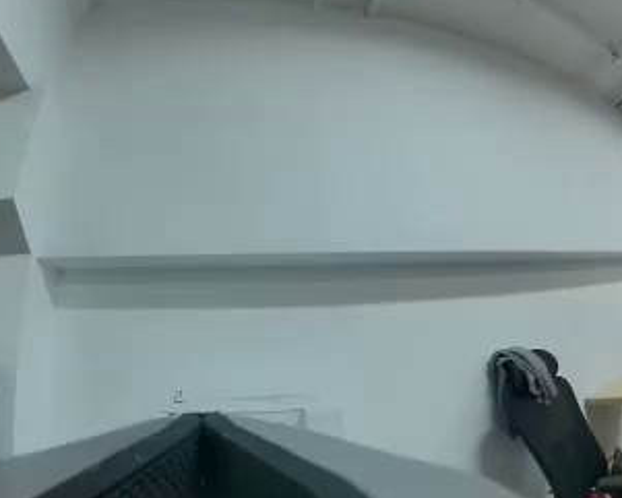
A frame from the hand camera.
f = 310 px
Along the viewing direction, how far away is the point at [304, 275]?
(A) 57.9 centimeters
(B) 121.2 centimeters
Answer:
(B)
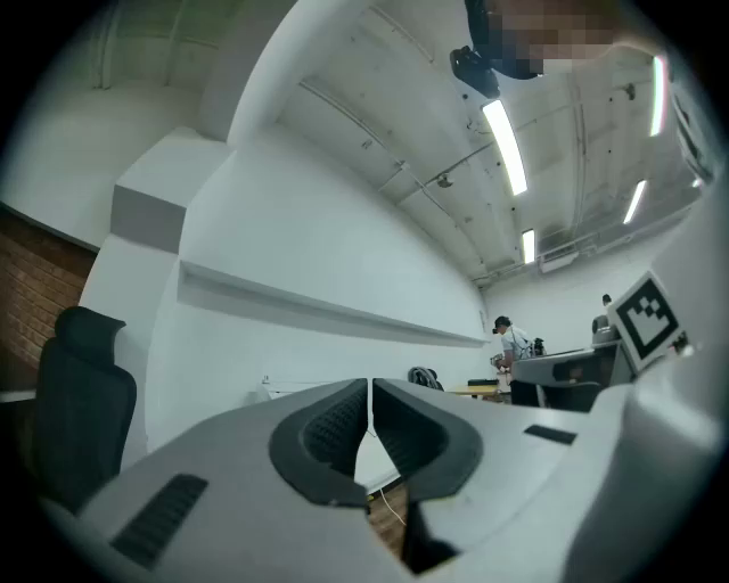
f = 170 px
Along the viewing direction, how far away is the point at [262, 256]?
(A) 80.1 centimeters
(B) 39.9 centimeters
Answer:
(A)
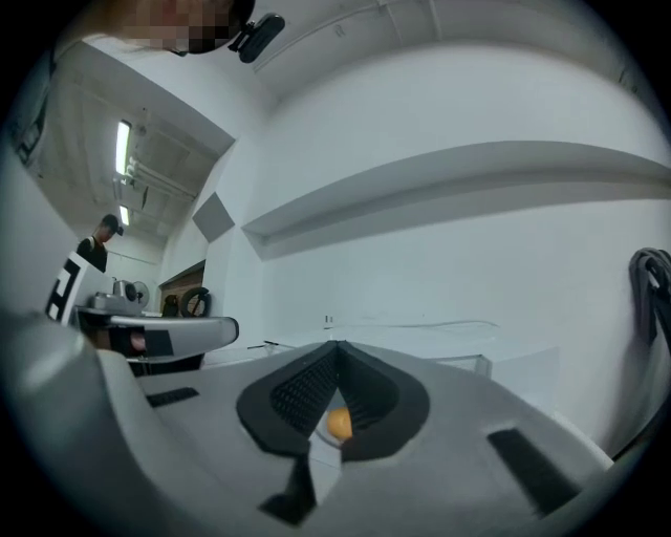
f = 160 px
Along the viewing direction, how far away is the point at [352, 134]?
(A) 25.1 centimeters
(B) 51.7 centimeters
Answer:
(B)
